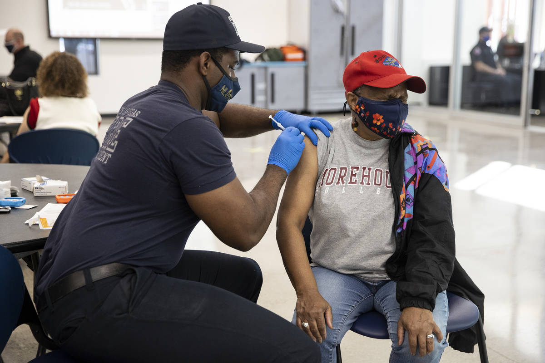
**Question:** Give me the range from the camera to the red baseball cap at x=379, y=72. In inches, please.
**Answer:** 95.5 in.

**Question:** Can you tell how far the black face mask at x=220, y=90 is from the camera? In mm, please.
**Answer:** 2299 mm.

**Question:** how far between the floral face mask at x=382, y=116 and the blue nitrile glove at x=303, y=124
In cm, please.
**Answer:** 24.9 cm.

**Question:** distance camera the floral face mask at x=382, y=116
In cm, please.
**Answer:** 243.3 cm.

